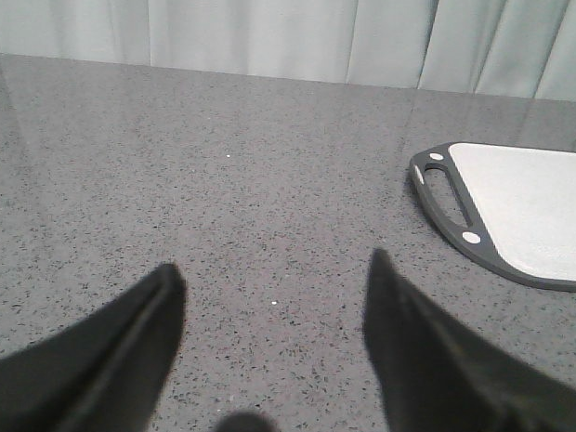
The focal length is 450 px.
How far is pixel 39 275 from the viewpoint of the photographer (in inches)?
13.32

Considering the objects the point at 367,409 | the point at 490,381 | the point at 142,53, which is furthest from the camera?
the point at 142,53

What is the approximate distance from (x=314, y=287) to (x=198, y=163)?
0.700ft

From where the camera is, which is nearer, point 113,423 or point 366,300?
point 113,423

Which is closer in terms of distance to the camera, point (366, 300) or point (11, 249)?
point (366, 300)

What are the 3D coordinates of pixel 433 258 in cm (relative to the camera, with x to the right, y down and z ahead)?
(12.2, 3.6, 38.6)

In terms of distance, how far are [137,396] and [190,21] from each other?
0.69 meters

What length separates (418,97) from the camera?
27.91 inches

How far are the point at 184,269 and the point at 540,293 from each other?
10.89 inches

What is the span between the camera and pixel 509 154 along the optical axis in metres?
0.55

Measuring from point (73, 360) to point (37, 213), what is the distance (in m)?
0.37

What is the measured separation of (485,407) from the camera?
0.07 m

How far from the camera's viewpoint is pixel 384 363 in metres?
0.11

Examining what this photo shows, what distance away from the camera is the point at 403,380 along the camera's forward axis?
0.318 feet

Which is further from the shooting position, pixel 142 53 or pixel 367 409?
pixel 142 53

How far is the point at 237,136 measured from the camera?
550 mm

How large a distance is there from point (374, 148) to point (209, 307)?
0.31 meters

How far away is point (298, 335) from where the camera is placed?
310mm

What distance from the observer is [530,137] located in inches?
23.84

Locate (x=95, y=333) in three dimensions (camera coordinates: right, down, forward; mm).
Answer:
(-34, 20, 81)

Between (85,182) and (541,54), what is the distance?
0.68 metres

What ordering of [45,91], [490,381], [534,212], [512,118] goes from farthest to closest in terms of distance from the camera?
[512,118] → [45,91] → [534,212] → [490,381]

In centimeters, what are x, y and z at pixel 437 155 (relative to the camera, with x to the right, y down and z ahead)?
(17.4, -7.1, 53.1)
